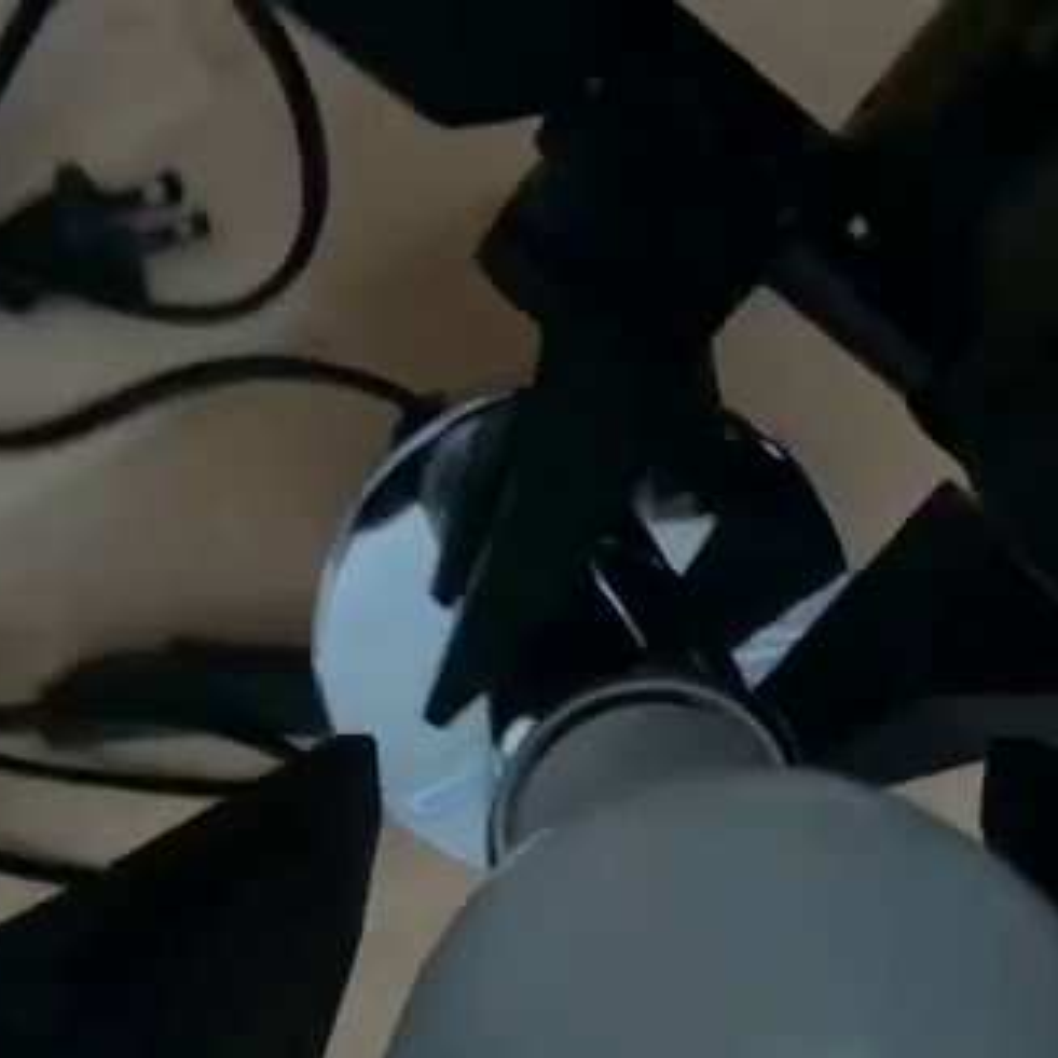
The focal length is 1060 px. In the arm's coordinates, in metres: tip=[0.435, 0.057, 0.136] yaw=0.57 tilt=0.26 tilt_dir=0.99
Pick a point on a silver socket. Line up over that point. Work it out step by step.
Silver socket: pixel (545, 758)
Spot straight below the gripper: (684, 767)
Error right in the picture ≈ -0.011 m
Error up in the picture ≈ -0.006 m
Picture right, in the arm's axes = (cos(yaw), sin(yaw)) = (cos(0.57), sin(0.57)) = (0.842, 0.540)
Picture up, in the arm's axes = (-sin(yaw), cos(yaw)) = (-0.540, 0.842)
Move = error right × picture right + error up × picture up = -0.011 × (0.842, 0.540) + (-0.006) × (-0.540, 0.842) = (-0.006, -0.011) m
Goal = tip + move = (0.435, 0.057) + (-0.006, -0.011) = (0.429, 0.046) m
Length of the move = √((-0.006)² + (-0.011)²) = 0.013 m
Lined up before moving (within 0.02 m)? 0.013 < 0.02, so yes
